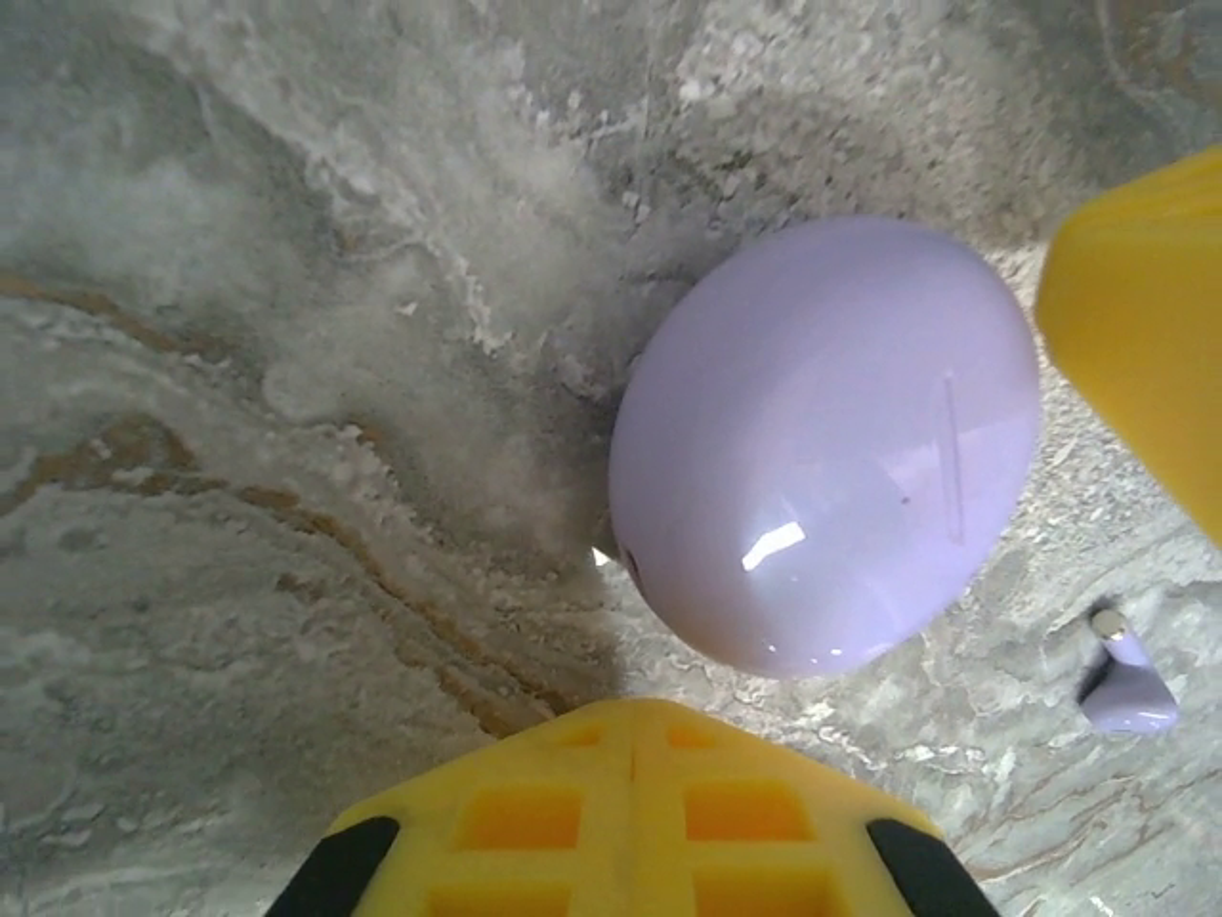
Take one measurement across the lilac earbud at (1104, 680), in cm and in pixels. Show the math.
Physical size ≈ 1.7 cm
Edge pixels: (1076, 698), (1148, 654)
Apparent size = √((1148 - 1076)² + (698 - 654)²) = 84 px
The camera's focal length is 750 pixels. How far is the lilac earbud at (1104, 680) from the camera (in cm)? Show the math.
Depth = focal length · physical size / apparent size = 750 · 1.7 / 84 = 15.2 cm
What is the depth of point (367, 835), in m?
0.061
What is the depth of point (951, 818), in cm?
15.0
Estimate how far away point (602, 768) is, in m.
0.070
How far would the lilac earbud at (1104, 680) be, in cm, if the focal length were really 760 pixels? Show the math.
Depth = focal length · physical size / apparent size = 760 · 1.7 / 84 = 15.4 cm
